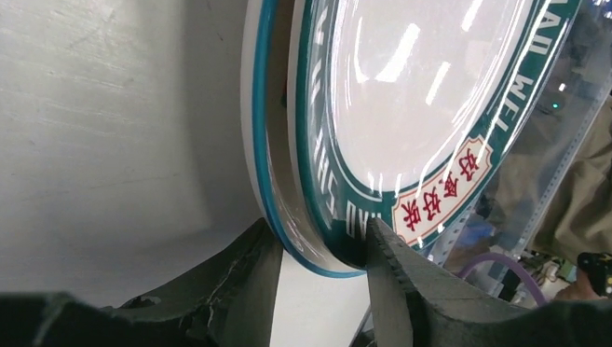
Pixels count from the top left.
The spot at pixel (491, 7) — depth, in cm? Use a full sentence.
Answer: In camera coordinates, the spot at pixel (491, 7) has a depth of 19.0 cm.
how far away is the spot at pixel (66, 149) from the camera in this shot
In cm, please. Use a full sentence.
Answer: The depth of the spot at pixel (66, 149) is 9.1 cm.
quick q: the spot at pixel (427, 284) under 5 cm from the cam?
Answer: No.
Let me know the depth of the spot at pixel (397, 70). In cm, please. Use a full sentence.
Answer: The image puts the spot at pixel (397, 70) at a depth of 15.7 cm.
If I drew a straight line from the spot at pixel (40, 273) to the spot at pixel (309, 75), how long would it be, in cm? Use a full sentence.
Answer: distance from the spot at pixel (40, 273) to the spot at pixel (309, 75) is roughly 8.0 cm
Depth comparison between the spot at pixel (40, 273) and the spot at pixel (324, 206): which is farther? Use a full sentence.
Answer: Seen from the camera, of the spot at pixel (40, 273) and the spot at pixel (324, 206) the further one is the spot at pixel (324, 206).
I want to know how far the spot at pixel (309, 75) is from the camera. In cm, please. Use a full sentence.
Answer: In this image, the depth of the spot at pixel (309, 75) is roughly 9.7 cm.
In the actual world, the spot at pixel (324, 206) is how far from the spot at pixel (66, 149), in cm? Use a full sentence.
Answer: The spot at pixel (66, 149) lies at a distance from the spot at pixel (324, 206) of about 7.0 cm.
